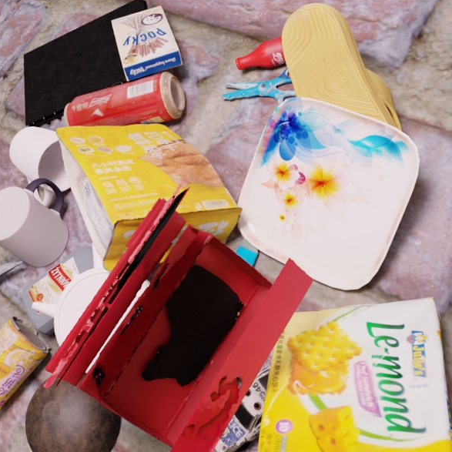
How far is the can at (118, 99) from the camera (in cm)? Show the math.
Endpoints: (66, 124), (183, 90)
True span ≈ 17.4 cm
Apparent span = √((183 − 66)² + (124 − 90)²) = 122 px
Focal length ≈ 710 px
Distance = focal length × true span / apparent span = 710 × 17.4 / 122 = 101.3 cm
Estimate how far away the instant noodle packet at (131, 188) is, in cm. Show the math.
Endpoints: (79, 210), (218, 175)
True span ≈ 17.9 cm
Apparent span = √((218 − 79)² + (210 − 175)²) = 143 px
Distance = focal length × true span / apparent span = 710 × 17.9 / 143 = 88.9 cm
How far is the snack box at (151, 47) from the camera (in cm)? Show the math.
Endpoints: (135, 12), (154, 74)
True span ≈ 9.3 cm
Apparent span = √((154 − 135)² + (74 − 12)²) = 65 px
Distance = focal length × true span / apparent span = 710 × 9.3 / 65 = 101.6 cm
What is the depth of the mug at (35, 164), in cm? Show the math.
Endpoints: (20, 129), (66, 191)
True span ≈ 11.2 cm
Apparent span = √((66 − 20)² + (191 − 129)²) = 77 px
Distance = focal length × true span / apparent span = 710 × 11.2 / 77 = 103.3 cm
